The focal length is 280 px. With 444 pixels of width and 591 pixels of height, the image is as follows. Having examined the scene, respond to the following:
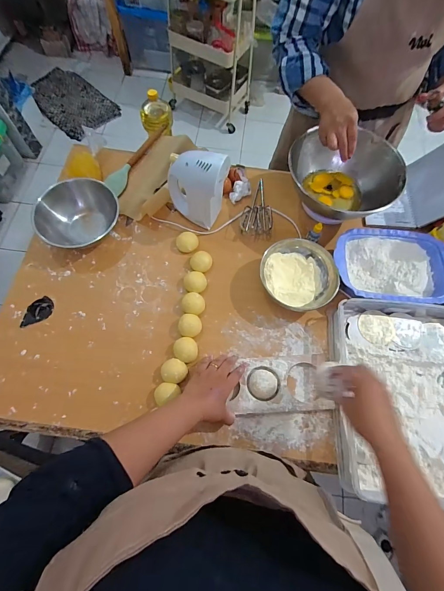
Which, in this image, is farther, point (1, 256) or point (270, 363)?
point (1, 256)

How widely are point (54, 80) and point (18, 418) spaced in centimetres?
231.2

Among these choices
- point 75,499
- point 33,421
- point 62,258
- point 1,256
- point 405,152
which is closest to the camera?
point 75,499

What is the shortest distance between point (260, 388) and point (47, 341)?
461mm

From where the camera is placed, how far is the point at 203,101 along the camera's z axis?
1.84 meters

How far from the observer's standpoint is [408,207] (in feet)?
2.51

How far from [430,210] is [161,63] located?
2154 mm

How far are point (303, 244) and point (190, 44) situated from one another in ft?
5.10

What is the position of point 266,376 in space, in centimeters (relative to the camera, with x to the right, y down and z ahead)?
(8.9, 16.1, 56.8)

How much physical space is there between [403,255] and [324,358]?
316 millimetres

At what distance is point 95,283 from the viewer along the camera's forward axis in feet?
2.17

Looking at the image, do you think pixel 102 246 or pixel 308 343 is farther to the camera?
pixel 102 246

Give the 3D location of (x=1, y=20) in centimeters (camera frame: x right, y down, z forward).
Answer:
(-145.7, -182.5, 187.2)

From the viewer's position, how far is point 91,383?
1.897 ft

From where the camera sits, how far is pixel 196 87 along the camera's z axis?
5.788 feet

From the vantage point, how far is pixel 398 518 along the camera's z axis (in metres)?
0.34

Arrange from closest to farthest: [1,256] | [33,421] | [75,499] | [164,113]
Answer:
[75,499] < [33,421] < [164,113] < [1,256]

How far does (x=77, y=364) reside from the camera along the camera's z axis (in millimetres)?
590

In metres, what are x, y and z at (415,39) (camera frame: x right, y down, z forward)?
(0.392, -0.521, 0.577)

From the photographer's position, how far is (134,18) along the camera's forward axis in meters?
1.84

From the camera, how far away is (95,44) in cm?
196.5

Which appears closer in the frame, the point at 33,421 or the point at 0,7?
the point at 33,421

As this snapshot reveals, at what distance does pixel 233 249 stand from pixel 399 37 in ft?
1.79
